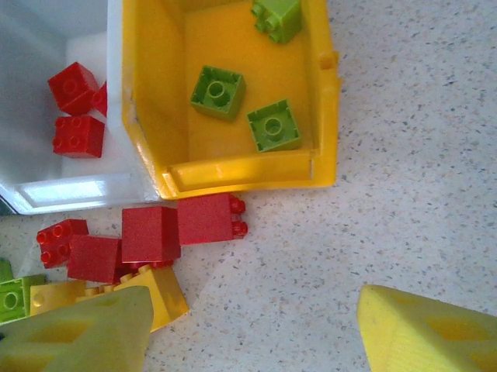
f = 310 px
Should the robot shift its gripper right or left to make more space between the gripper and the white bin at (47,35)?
right

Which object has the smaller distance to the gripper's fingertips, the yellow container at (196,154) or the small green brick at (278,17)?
yellow container

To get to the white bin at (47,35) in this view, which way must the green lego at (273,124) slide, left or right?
left

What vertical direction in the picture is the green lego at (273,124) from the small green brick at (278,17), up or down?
down

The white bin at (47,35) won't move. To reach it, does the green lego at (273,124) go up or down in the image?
up

